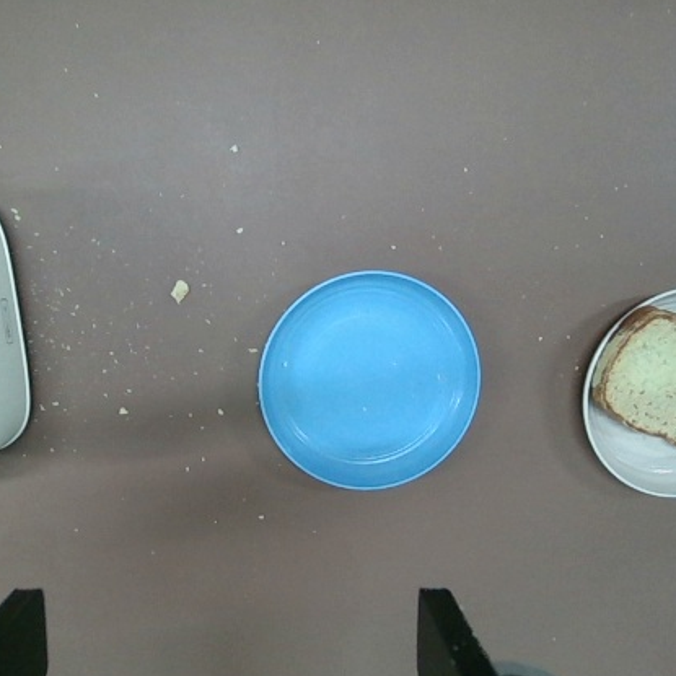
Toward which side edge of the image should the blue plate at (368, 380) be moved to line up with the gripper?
left
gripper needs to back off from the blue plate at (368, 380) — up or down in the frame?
down
